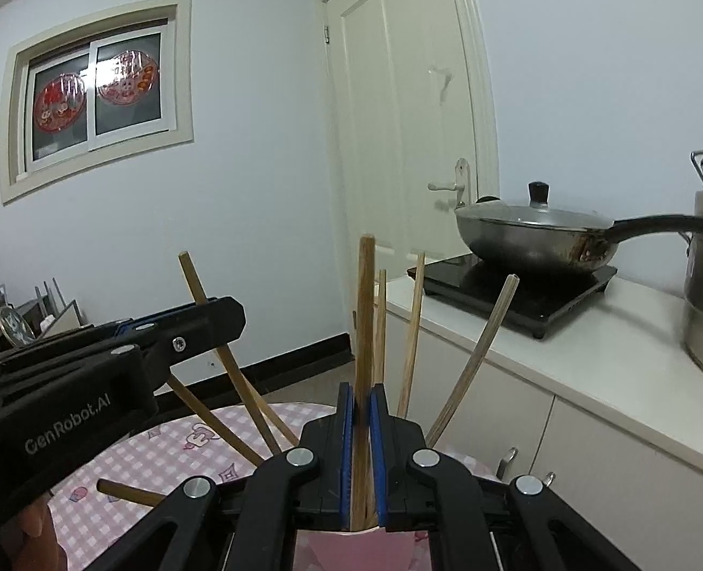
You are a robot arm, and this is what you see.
3D distance between pixel (331,485) and pixel (259,111) (metres): 1.65
pixel (571,479) depth value (metres): 0.28
nearest to cam (pixel (121,305)|pixel (335,218)): pixel (121,305)
Distance (pixel (571,479), pixel (121,305)) (metres): 1.67
camera-to-pixel (343,292) distance (metres): 1.82
which nearer pixel (259,111) or pixel (331,485): pixel (331,485)
pixel (335,218) to pixel (336,126) dist (metres): 0.47
sensor-to-pixel (336,126) distance (metres): 1.48
